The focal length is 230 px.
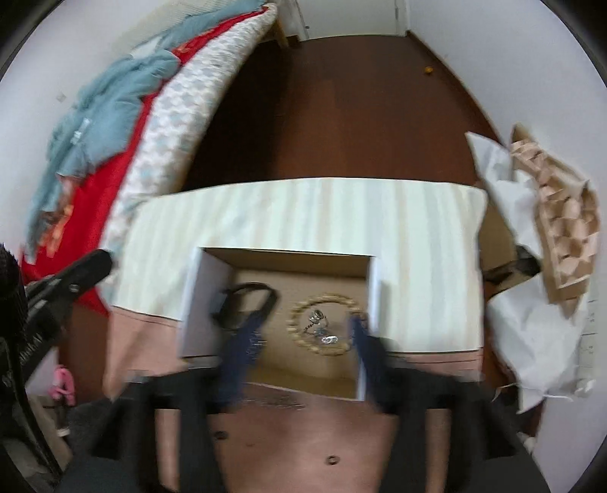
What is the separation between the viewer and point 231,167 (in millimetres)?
978

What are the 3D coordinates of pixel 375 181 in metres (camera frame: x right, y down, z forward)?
(0.099, -0.102, 0.288)

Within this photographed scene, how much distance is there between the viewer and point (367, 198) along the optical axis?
283mm

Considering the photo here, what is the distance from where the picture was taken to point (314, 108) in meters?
0.998

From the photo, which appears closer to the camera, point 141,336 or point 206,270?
point 206,270

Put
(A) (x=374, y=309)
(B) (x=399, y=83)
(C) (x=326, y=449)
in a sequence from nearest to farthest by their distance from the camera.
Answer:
(A) (x=374, y=309) < (C) (x=326, y=449) < (B) (x=399, y=83)

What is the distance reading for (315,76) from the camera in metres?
1.108

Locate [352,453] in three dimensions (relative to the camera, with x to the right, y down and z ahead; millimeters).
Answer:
(58, 222, 191)

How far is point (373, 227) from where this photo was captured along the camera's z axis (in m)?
0.270

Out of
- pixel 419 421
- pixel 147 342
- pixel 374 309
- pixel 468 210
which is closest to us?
pixel 419 421

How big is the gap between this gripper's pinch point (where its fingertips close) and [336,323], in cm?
12.6

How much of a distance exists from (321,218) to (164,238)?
263 mm

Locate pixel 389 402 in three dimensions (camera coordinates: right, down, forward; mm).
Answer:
(29, 48, 62)

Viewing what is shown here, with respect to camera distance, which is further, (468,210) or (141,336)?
(141,336)

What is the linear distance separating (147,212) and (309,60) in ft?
5.141

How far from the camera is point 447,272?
0.763 feet

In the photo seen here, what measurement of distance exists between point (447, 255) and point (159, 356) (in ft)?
1.362

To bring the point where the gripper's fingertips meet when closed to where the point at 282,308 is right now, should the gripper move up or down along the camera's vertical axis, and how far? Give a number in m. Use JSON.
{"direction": "down", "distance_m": 0.022}

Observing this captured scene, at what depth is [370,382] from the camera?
74 mm

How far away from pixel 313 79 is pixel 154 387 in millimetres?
1529

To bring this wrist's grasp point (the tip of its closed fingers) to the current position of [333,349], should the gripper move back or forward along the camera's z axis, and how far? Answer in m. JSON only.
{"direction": "forward", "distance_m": 0.104}

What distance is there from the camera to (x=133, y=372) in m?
0.283

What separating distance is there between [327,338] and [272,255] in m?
0.108

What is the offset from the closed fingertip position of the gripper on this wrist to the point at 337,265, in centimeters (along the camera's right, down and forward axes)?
(3.3, -2.9, 9.1)

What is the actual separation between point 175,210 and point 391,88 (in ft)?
4.053

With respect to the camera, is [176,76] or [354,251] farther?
[176,76]

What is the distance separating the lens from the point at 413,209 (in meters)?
0.265
